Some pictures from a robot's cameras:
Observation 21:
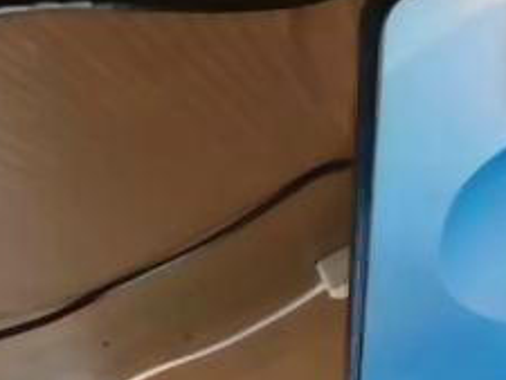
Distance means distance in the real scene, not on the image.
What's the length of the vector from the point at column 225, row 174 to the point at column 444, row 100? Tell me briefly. Just about 18.8 cm.
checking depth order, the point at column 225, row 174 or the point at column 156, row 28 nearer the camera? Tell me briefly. The point at column 156, row 28, it seems.
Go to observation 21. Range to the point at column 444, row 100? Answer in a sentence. It's 11.8 cm away.
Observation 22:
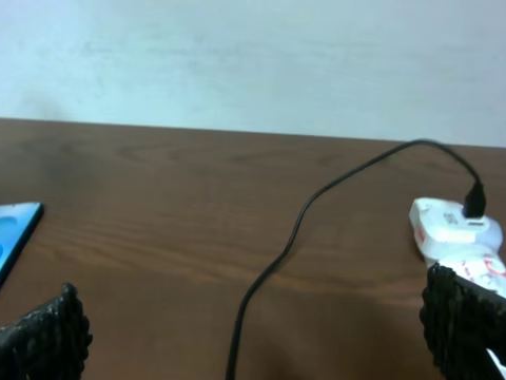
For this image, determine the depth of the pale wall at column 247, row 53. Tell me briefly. Maybe 56.4 cm.
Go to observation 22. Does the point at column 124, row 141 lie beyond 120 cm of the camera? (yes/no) no
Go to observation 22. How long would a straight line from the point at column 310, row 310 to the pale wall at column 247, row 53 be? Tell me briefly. Approximately 42.2 cm.
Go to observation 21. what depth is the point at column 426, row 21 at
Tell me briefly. Close to 11.0 cm.
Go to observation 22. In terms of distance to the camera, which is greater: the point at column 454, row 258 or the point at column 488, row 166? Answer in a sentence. It would be the point at column 488, row 166.
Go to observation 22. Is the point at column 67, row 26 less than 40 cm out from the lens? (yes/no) no
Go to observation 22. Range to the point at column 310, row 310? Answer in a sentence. That's 32.0 cm.
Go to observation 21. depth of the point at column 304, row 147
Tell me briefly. Maybe 31.4 cm.
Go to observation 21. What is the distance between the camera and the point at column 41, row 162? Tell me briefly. Looks like 22.9 cm.
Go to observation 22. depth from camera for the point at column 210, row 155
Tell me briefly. Estimated at 56.4 cm.
